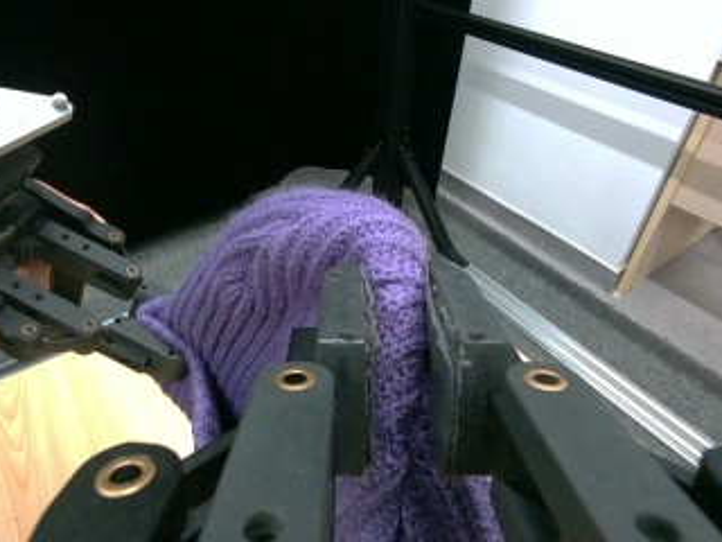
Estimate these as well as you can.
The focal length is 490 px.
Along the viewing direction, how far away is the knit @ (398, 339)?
~9.4 centimeters.

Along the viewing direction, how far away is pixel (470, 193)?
~175.5 centimeters.

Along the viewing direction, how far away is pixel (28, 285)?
~20.3 centimeters.

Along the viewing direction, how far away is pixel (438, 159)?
~147.3 centimeters.

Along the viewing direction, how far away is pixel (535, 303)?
~143.6 centimeters.

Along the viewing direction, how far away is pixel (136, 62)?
~125.3 centimeters.

